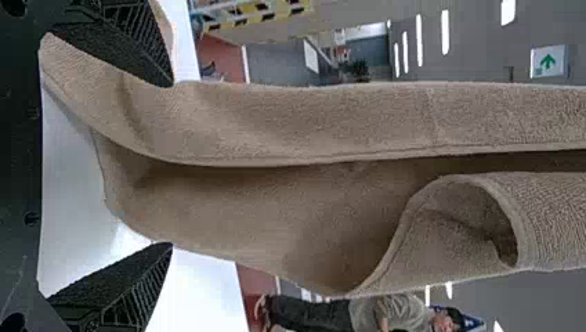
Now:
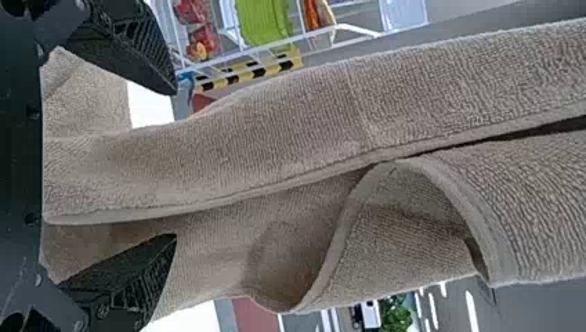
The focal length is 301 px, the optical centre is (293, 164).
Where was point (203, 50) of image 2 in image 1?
out of view
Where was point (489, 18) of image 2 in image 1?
out of view
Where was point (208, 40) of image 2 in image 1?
out of view
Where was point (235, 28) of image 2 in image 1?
out of view
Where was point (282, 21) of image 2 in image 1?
out of view
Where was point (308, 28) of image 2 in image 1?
out of view
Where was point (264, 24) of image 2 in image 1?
out of view
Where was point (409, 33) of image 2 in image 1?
out of view
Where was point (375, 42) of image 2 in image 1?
out of view
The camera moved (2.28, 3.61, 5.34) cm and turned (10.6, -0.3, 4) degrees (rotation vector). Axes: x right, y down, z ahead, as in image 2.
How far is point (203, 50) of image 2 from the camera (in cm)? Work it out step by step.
Same point in image 1: out of view, so can't triangulate
Estimated depth ≈ 135.5 cm
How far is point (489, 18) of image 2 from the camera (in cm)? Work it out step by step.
Same point in image 1: out of view, so can't triangulate
Estimated depth ≈ 178.9 cm
